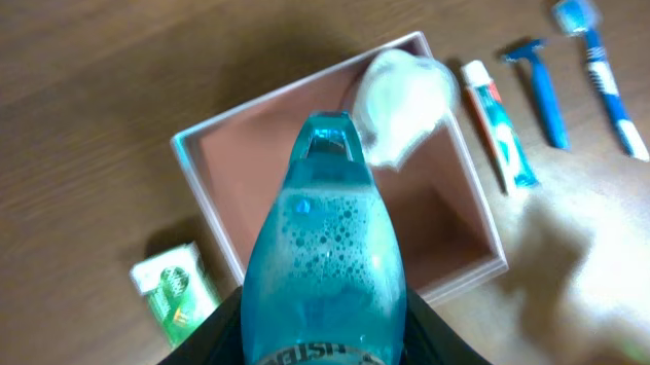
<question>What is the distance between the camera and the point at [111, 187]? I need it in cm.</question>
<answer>31.8 cm from the camera.</answer>
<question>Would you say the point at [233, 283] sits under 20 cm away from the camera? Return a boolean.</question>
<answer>false</answer>
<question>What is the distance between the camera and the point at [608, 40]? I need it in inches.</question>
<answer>The point at [608, 40] sits about 13.6 in away.</answer>
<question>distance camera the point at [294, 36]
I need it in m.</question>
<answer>The camera is 0.319 m from the point at [294, 36].</answer>
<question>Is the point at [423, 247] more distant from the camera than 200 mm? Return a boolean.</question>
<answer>true</answer>
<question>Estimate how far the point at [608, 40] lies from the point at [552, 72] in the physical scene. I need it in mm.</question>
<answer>69 mm or so.</answer>
